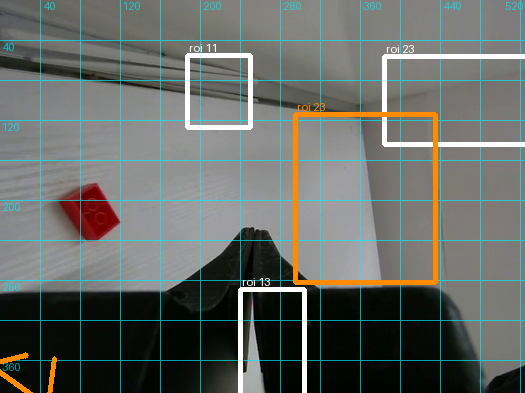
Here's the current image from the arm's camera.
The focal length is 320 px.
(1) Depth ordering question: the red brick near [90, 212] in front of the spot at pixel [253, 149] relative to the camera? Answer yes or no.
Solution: Yes
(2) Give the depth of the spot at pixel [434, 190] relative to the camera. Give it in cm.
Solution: 77.0 centimeters
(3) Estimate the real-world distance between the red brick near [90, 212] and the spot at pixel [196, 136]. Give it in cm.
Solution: 10.3 centimeters
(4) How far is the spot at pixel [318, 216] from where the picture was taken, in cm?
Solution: 45.3 centimeters
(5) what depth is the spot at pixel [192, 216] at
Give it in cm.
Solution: 22.8 centimeters
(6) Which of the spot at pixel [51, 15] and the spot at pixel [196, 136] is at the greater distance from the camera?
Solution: The spot at pixel [196, 136]
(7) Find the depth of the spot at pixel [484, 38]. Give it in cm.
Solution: 38.8 centimeters
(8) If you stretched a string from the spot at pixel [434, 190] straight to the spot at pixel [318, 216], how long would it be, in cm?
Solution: 46.4 centimeters
